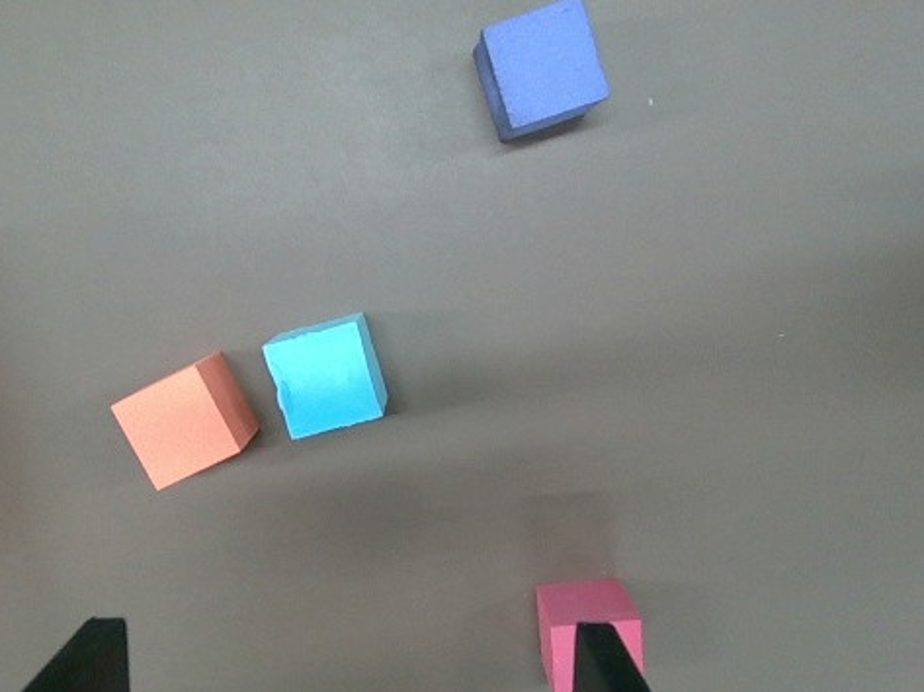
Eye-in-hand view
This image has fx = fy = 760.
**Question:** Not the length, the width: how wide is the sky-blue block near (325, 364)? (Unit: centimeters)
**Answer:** approx. 6.2 centimeters

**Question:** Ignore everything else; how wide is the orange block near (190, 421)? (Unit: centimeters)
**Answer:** approx. 7.5 centimeters

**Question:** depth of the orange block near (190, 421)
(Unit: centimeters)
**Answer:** approx. 45.8 centimeters

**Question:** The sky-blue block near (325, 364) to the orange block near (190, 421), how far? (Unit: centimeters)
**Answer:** approx. 9.0 centimeters

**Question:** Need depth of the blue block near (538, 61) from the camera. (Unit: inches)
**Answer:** approx. 16.7 inches

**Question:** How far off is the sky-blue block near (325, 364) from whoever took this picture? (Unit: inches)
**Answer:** approx. 17.7 inches

